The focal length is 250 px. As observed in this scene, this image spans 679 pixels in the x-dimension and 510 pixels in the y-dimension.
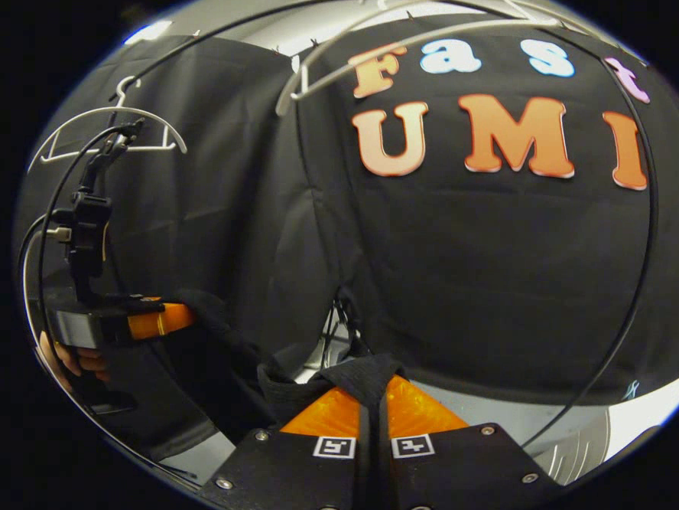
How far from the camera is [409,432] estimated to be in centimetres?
6.8

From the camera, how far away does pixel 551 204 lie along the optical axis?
19.82 inches

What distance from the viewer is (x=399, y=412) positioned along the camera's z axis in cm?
8.4

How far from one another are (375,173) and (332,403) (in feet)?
3.06

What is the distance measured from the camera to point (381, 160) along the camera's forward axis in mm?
863

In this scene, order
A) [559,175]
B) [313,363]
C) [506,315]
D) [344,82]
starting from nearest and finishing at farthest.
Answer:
1. [559,175]
2. [506,315]
3. [344,82]
4. [313,363]

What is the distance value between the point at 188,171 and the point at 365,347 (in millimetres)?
1152

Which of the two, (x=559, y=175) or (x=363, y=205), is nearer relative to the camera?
(x=559, y=175)

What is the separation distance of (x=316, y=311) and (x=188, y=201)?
784mm

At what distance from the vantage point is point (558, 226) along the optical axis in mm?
502

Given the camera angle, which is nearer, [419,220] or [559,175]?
[559,175]

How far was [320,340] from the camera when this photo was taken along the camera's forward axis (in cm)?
118.9

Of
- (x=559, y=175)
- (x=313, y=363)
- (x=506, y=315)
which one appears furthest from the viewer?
(x=313, y=363)

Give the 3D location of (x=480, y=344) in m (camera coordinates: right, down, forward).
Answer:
(0.514, 0.383, 0.743)

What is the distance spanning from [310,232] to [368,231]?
0.28 m

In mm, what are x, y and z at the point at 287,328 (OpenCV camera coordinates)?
(-258, 399, 1115)

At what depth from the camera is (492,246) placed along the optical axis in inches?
26.02

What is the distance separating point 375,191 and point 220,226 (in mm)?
639

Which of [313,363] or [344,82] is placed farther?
[313,363]

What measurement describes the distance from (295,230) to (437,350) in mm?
854

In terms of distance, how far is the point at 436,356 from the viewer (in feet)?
2.89

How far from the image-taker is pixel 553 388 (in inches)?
21.50

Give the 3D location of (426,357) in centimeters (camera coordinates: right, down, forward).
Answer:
(36.1, 50.4, 91.8)
